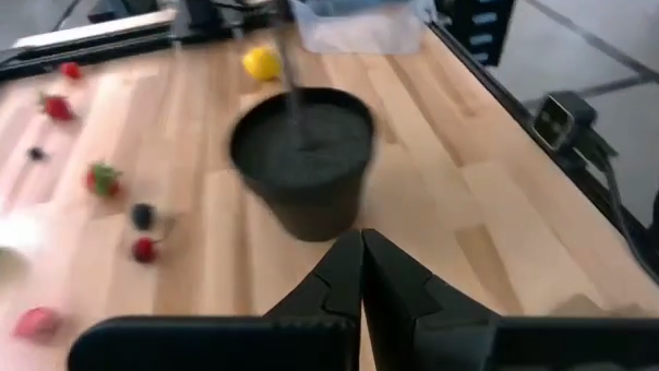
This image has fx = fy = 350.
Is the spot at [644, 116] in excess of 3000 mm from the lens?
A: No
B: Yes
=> A
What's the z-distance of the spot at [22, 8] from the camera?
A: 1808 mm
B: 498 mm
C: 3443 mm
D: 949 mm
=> C
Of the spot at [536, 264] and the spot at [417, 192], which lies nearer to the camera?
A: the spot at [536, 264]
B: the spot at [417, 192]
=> A
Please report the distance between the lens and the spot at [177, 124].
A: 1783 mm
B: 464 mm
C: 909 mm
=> B
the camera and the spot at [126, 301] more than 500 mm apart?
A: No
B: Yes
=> A
